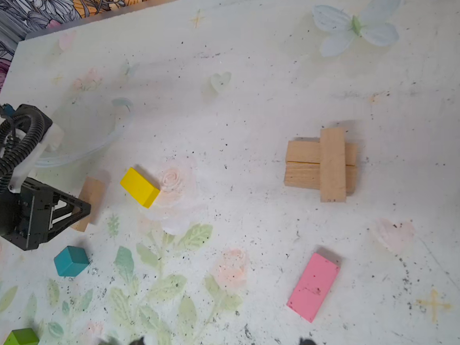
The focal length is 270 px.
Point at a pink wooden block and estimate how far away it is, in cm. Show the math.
Location: (321, 272)
Opposite edges: (299, 314), (327, 260)
Size in pixels = √((327 − 299)² + (314 − 260)²) = 61 px
Physical size ≈ 5.9 cm
Distance from the camera = focal length × physical size / size in pixels = 270 × 5.9 / 61 = 26.1 cm
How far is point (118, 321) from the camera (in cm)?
36.2
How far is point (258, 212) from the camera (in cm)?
32.6
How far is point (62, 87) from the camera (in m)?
0.548
